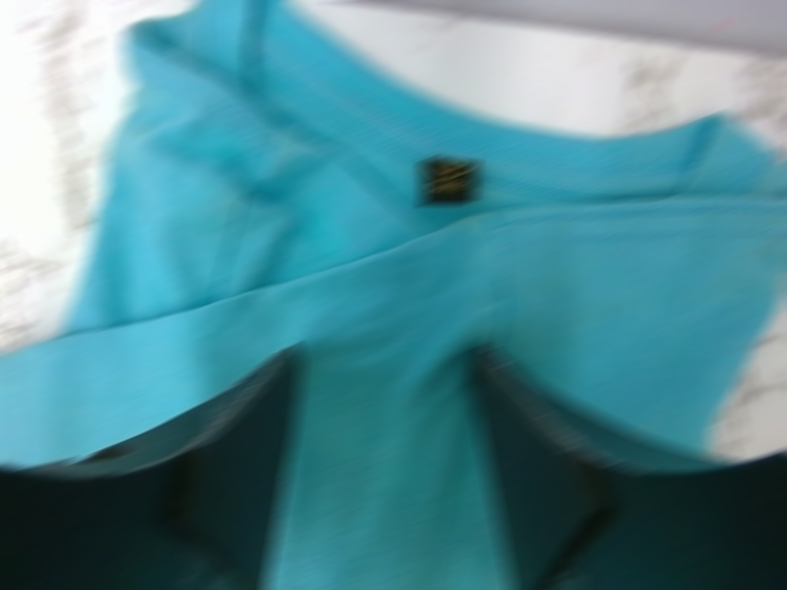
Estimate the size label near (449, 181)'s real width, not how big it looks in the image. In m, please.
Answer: 0.016
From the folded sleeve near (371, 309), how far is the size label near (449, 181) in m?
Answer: 0.050
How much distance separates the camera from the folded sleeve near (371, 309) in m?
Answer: 0.152
